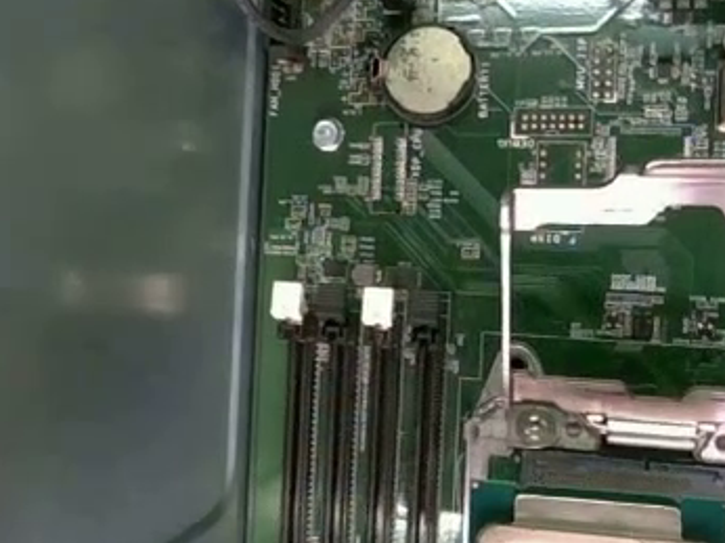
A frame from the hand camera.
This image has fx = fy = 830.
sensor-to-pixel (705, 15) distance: 17.9 cm
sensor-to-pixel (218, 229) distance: 18.2 cm
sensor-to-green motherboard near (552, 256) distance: 18.5 cm
